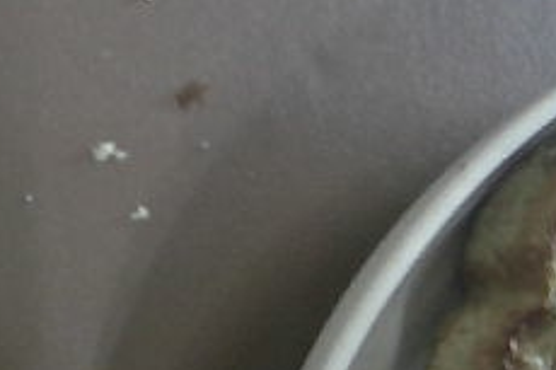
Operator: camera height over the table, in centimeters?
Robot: roughly 15.8 cm
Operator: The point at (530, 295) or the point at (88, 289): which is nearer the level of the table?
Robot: the point at (88, 289)
